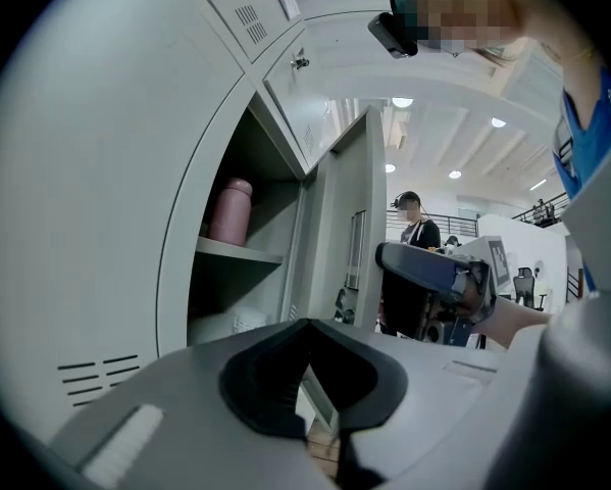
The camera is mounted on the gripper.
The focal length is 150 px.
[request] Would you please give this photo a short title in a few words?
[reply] Gripper beside an open locker
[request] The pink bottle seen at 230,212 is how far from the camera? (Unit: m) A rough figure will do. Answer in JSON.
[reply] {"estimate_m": 0.27}
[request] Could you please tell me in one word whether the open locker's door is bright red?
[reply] Grey
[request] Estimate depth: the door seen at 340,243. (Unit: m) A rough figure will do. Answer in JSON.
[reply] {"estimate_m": 0.21}
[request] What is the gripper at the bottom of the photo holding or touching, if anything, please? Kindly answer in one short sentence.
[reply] The gripper does not appear to be holding anything.
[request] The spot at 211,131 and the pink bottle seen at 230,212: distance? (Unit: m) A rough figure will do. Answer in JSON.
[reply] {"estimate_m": 0.17}
